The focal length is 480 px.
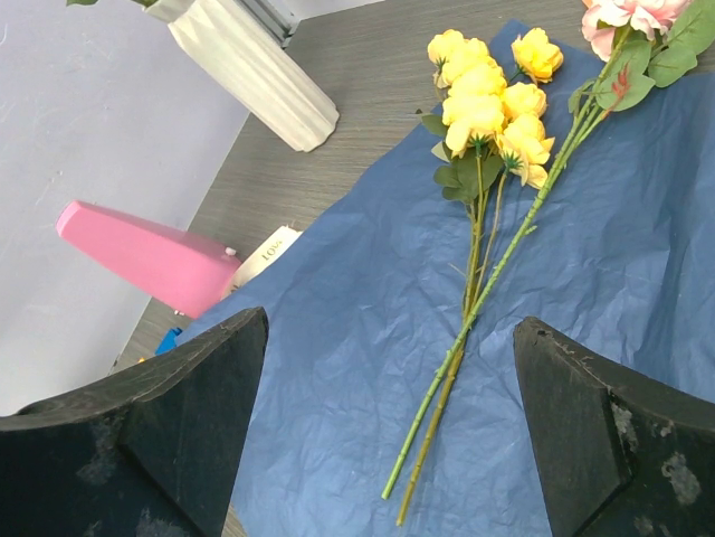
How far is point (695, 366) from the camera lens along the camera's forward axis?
236 mm

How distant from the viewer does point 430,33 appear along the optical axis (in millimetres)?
609

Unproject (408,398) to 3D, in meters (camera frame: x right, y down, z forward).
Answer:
(0.044, 0.112, 0.411)

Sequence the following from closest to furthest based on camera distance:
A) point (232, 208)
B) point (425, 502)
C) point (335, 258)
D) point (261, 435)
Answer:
point (425, 502) → point (261, 435) → point (335, 258) → point (232, 208)

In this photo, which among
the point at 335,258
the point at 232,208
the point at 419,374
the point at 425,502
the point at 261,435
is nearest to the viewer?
the point at 425,502

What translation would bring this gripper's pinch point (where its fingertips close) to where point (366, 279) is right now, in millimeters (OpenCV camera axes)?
(1, -6, 346)

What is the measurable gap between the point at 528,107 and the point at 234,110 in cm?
61.7

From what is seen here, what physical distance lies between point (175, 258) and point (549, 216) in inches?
16.32

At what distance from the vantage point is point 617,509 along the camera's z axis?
7.7cm

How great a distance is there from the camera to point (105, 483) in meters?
0.072

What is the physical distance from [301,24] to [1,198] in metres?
0.530

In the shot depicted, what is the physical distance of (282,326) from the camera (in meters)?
0.530

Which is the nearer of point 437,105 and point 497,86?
point 497,86

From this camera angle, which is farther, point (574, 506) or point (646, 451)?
point (574, 506)

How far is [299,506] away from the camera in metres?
0.430

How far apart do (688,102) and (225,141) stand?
2.452ft

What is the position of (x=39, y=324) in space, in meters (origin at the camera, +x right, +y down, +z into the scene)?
(-0.467, 0.083, 0.747)

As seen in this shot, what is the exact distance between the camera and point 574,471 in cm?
9.6

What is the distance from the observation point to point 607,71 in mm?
380

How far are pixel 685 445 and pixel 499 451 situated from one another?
314mm

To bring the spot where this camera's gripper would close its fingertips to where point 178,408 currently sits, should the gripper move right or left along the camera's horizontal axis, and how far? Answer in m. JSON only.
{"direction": "left", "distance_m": 0.043}

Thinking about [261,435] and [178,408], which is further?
[261,435]

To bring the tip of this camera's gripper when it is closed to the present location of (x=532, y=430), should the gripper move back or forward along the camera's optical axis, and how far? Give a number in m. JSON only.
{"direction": "back", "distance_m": 0.024}

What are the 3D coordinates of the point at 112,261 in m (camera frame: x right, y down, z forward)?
(-0.267, -0.008, 0.548)

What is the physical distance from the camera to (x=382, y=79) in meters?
0.630

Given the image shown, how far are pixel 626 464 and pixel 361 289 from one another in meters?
0.421

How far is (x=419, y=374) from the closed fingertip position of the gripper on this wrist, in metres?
0.280
